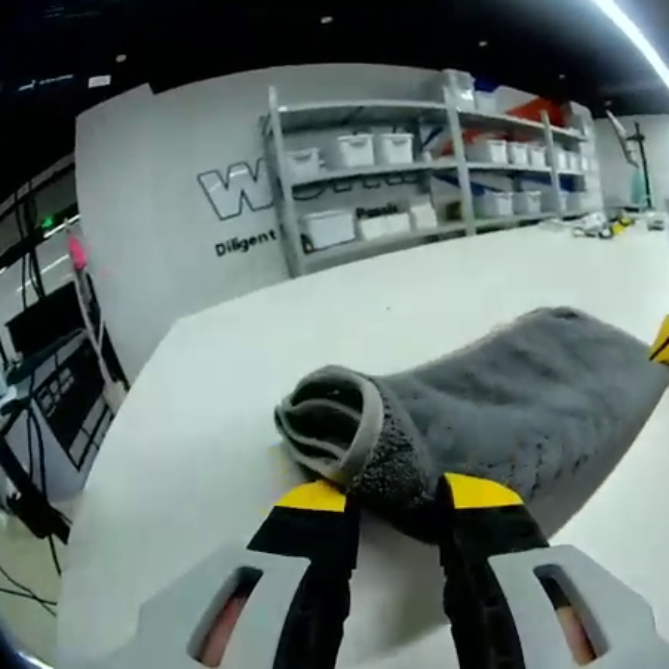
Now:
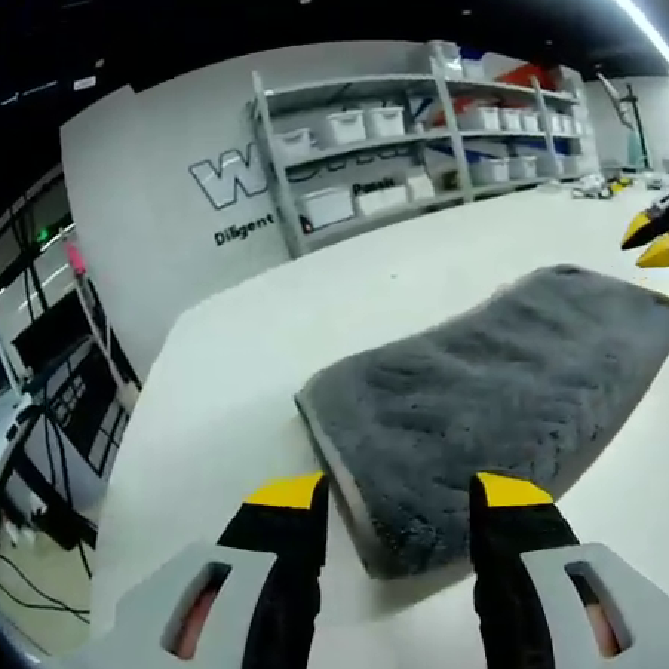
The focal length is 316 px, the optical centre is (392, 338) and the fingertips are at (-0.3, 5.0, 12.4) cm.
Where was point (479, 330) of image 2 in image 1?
[470, 371]
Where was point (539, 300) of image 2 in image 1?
[534, 344]
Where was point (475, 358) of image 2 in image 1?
[464, 398]
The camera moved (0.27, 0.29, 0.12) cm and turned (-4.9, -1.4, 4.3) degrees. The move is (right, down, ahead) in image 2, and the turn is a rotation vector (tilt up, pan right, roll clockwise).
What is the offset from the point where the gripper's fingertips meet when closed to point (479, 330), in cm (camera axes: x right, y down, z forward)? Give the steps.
In image 1: (470, 371)
Lens distortion: small
Corrected for the turn = (470, 371) rotated by (4.9, 1.4, -4.3) degrees = (479, 338)
Parallax in y = 338 - 330 = 8 px, too small to triangulate
Estimated depth ~ 24.2 cm
Right of the camera ~ 6.9 cm
Down from the camera ~ -0.7 cm
Offset = (right, down, depth) - fingertips = (6.9, -0.7, 24.2) - (-0.3, 5.0, 12.4) = (7.2, -5.7, 11.8) cm
Would closing now pinch that exact spot? no
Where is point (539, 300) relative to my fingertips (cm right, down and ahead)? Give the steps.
In image 1: (534, 344)
Lens distortion: small
Corrected for the turn = (534, 344) rotated by (4.9, 1.4, -4.3) degrees = (543, 306)
Parallax in y = 306 - 300 = 6 px, too small to triangulate
Estimated depth ~ 27.1 cm
Right of the camera ~ 13.7 cm
Down from the camera ~ -3.6 cm
Offset = (right, down, depth) - fingertips = (13.7, -3.6, 27.1) - (-0.3, 5.0, 12.4) = (14.0, -8.6, 14.7) cm
Would closing now pinch that exact spot? no
